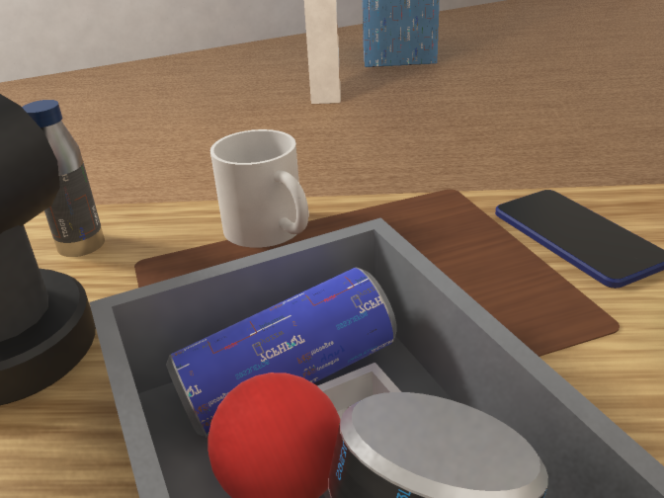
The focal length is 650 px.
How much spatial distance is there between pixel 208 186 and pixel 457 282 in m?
1.66

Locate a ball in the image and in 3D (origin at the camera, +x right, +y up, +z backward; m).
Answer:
[274,438], at (-0.026, -0.084, -0.290)

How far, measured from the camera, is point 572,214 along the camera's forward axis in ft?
1.90

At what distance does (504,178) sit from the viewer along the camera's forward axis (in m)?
2.02

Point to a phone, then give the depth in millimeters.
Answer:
(585, 238), 546 millimeters

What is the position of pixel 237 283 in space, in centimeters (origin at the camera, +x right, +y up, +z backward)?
(-6.0, -2.2, -41.5)

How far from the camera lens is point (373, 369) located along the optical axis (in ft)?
1.30

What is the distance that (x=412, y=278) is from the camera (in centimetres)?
41.0

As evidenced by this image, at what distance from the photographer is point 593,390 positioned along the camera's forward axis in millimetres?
414

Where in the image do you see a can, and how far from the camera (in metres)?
[286, 342], 0.374 metres

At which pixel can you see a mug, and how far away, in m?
[259,188], 0.542 m

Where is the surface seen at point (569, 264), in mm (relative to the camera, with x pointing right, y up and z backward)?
(190, -12, -531)

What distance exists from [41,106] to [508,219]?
0.41 m

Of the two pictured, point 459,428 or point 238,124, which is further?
point 238,124

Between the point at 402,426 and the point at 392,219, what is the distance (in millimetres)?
348

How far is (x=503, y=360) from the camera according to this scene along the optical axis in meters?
0.34

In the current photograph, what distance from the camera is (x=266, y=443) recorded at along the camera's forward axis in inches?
11.39

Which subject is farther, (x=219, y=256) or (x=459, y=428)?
(x=219, y=256)

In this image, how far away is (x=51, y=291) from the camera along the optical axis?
0.47 meters

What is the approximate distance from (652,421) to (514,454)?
0.562 feet
